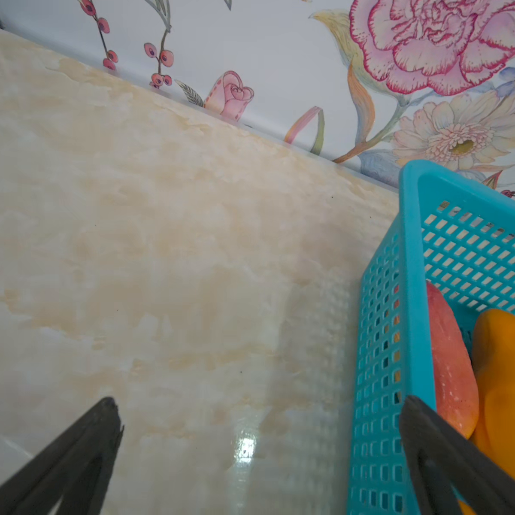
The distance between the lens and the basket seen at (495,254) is 10in.
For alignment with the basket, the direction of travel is right.
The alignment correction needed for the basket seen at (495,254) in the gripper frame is 8in to the right and 1in down.
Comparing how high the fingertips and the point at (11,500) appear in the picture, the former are higher.
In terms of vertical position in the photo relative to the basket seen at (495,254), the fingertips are further down.
